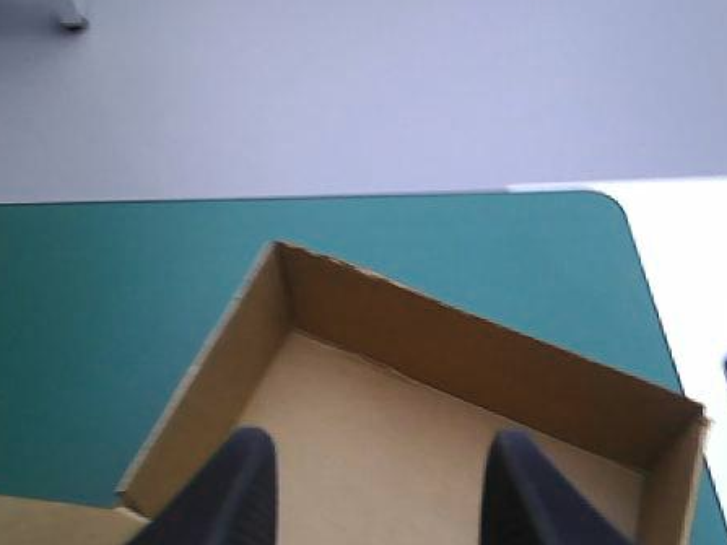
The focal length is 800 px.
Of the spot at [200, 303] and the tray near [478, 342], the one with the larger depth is the spot at [200, 303].
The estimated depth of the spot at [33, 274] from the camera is 64.6 cm.
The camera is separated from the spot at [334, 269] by 52.6 cm.
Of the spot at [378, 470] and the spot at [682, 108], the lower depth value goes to the spot at [378, 470].
